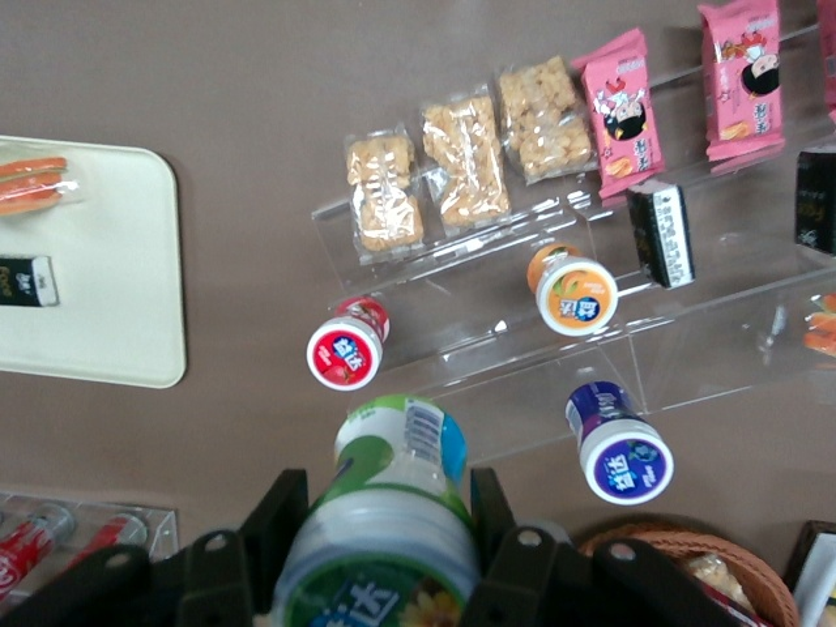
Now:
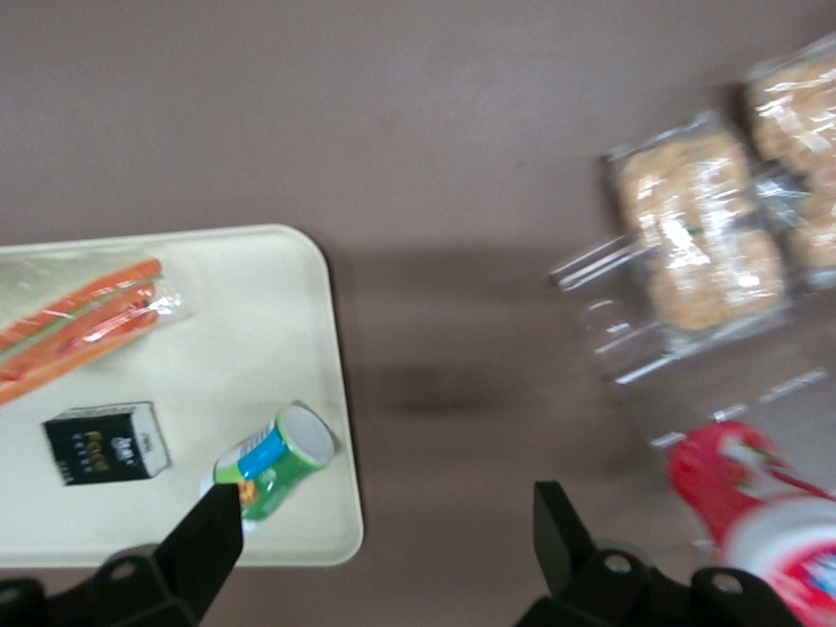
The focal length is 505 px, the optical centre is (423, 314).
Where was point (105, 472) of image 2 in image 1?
[8, 297]
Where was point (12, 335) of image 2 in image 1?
out of view
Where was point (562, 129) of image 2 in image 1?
[327, 120]
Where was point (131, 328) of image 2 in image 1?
[39, 198]
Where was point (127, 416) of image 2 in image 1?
[29, 260]
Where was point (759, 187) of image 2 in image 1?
[427, 173]
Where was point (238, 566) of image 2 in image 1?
[95, 381]
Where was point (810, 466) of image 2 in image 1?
[468, 362]
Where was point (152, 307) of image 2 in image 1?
[56, 186]
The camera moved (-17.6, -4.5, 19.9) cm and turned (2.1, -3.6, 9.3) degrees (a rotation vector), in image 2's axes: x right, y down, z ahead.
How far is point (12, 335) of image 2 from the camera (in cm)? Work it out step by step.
Match in image 1: out of view, so can't triangulate
Depth ≈ 27.7 cm
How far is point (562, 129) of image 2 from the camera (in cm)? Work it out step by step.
Match in image 1: (327, 120)
Lens distortion: small
Without the rotation = (327, 120) rotated by (-2.1, 3.6, -9.3) degrees = (333, 158)
Disparity in x = 333 - 562 = -229 px
Pixels from centre = 333 - 423 = -90 px
Depth = (focal length · move right - pixels from centre · move ahead) / disparity = (505 · (-17.6) - (-90) · 19.9) / (-229) = (-8888 - (-1791)) / (-229) = -7097 / (-229) = 31.0 cm
